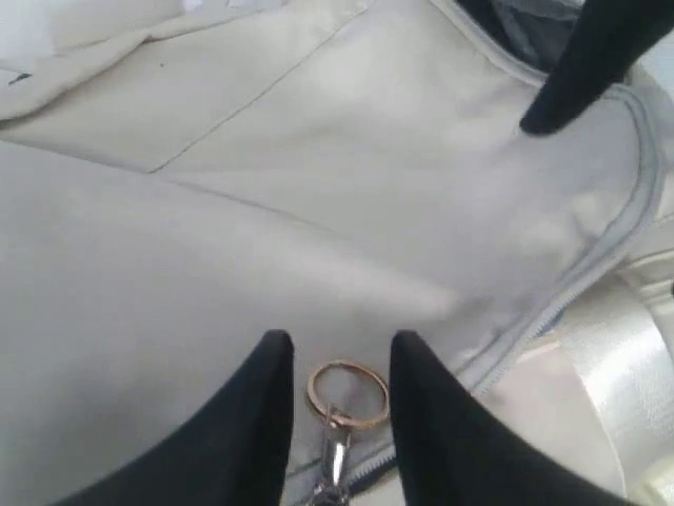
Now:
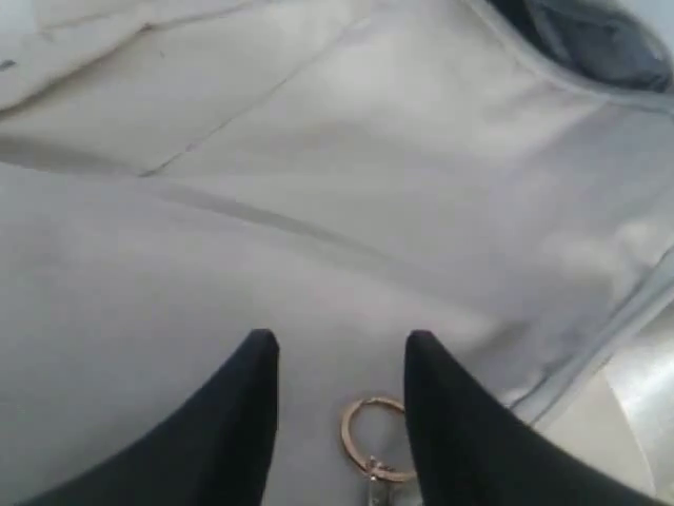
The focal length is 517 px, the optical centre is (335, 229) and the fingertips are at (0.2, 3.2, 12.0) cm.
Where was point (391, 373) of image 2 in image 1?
[363, 344]
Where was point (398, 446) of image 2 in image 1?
[360, 400]
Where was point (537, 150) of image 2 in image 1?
[505, 141]
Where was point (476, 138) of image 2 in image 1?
[451, 133]
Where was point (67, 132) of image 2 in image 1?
[78, 132]
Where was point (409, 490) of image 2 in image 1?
[368, 439]
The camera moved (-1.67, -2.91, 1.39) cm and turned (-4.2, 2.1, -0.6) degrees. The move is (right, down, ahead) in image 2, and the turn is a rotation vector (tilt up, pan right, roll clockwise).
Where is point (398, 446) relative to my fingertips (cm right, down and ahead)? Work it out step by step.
Same point in image 1: (360, 400)
Lens distortion: small
With the camera's turn undone = (360, 400) rotated by (4.2, -2.1, 0.6) degrees = (339, 359)
Disparity in y = 359 - 446 = -87 px
Pixels from centre = 359 - 229 = 130 px
Depth = (focal length * move down - pixels from centre * move ahead) / disparity = (517 * (-2.91) - 130 * 1.39) / (-87) = (-1504.47 - 180.7) / (-87) = -1685.17 / (-87) = 19.4 cm
Right of the camera = (x - centre x) * depth / focal length = (398 - 335) * 19.4 / 517 = 2.4 cm
Down from the camera = (y - centre y) * depth / focal length = (446 - 229) * 19.4 / 517 = 8.1 cm
Offset = (right, down, depth) - fingertips = (2.4, 8.1, 19.4) - (0.2, 3.2, 12.0) = (2.2, 4.9, 7.4) cm
If I closed now, would that point be between the fingertips? no
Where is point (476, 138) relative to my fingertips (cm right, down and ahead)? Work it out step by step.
Same point in image 1: (451, 133)
Lens distortion: small
With the camera's turn undone = (451, 133) rotated by (4.2, -2.1, 0.6) degrees = (434, 95)
Disparity in y = 95 - 138 = -43 px
Pixels from centre = 95 - 229 = -134 px
Depth = (focal length * move down - pixels from centre * move ahead) / disparity = (517 * (-2.91) - (-134) * 1.39) / (-43) = (-1504.47 - (-186.26)) / (-43) = -1318.21 / (-43) = 30.7 cm
Right of the camera = (x - centre x) * depth / focal length = (476 - 335) * 30.7 / 517 = 8.4 cm
Down from the camera = (y - centre y) * depth / focal length = (138 - 229) * 30.7 / 517 = -5.4 cm
Offset = (right, down, depth) - fingertips = (8.4, -5.4, 30.7) - (0.2, 3.2, 12.0) = (8.2, -8.6, 18.7) cm
If I closed now, would that point be between the fingertips? no
